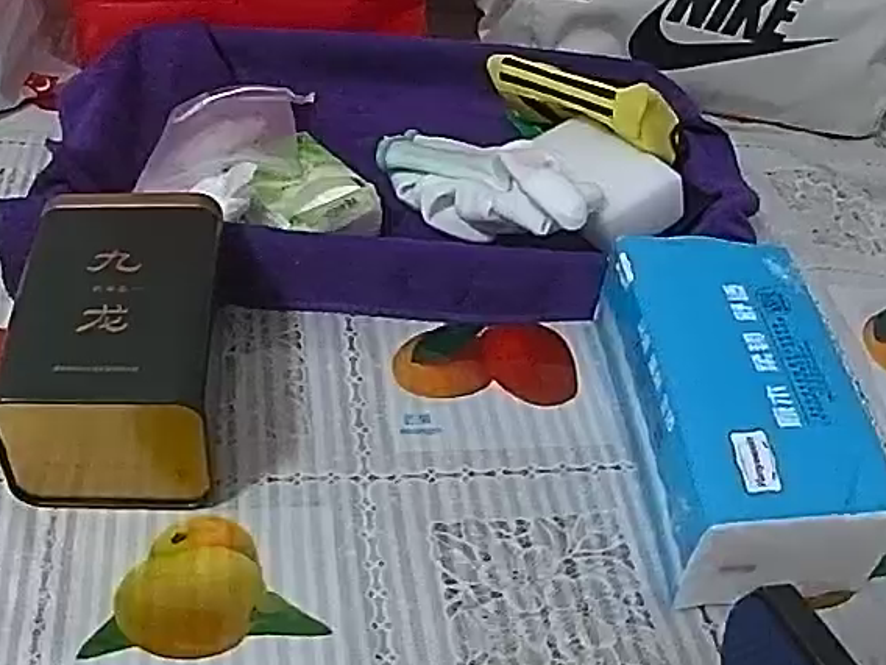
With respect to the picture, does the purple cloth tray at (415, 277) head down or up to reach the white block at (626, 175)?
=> Up.
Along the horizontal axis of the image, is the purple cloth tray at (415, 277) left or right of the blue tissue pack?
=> Left.
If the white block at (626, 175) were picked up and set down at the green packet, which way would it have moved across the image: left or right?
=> Left.
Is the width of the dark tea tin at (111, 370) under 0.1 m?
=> Yes.
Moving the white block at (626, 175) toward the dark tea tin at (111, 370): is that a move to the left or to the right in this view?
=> Left.
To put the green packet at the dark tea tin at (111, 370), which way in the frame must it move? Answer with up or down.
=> Down.
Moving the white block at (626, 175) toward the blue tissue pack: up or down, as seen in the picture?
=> Down.
